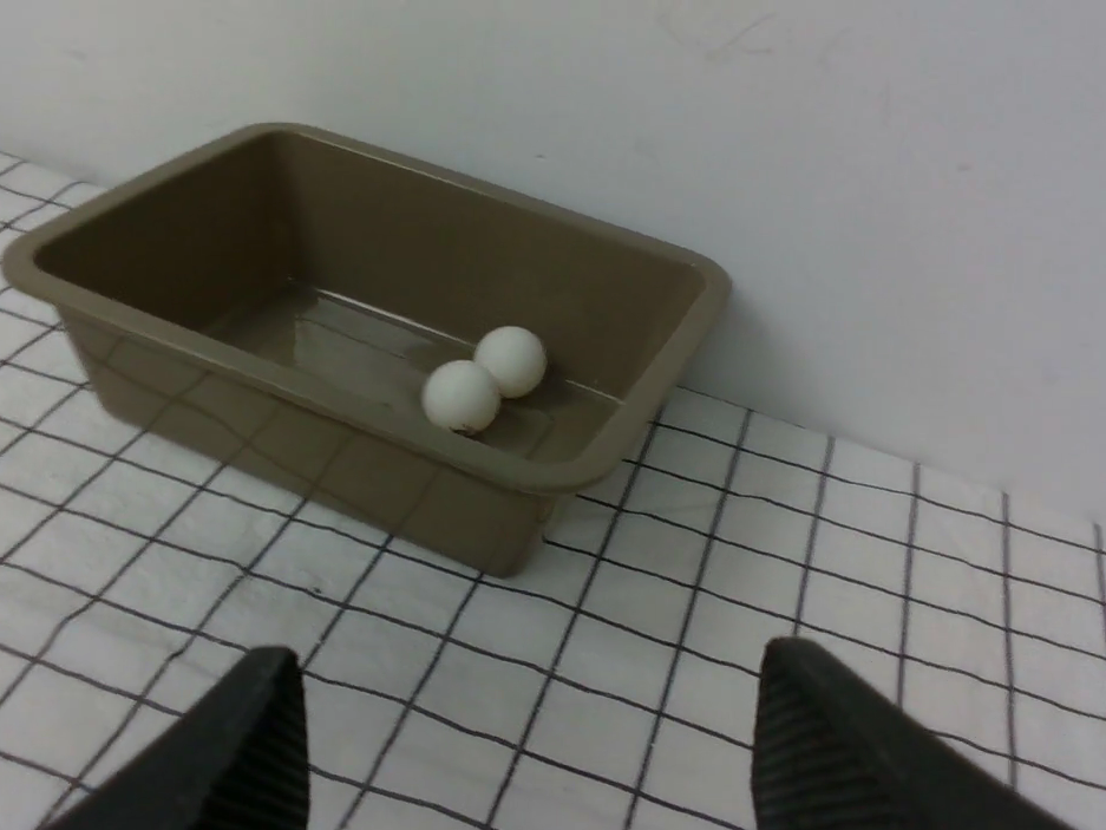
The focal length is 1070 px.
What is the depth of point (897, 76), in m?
0.503
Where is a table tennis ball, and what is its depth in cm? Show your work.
Position in the image: (509, 352)
Edges: (492, 331), (536, 387)
Size in the image = sqrt((536 - 492)^2 + (387 - 331)^2) = 71 px
Actual size: about 3.9 cm
Depth = focal length * actual size / size in the image = 1070 * 3.9 / 71 = 58.8 cm
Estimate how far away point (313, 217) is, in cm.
65.1
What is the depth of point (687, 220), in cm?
58.4
